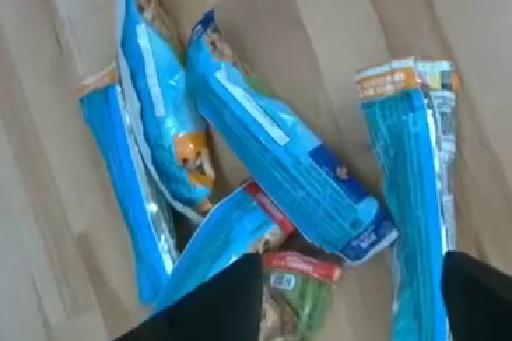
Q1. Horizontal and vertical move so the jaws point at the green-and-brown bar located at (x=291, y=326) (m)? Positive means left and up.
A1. [0.023, -0.073]

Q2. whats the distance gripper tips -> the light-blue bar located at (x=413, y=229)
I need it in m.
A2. 0.073

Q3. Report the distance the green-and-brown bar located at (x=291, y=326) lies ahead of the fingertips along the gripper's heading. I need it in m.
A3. 0.078

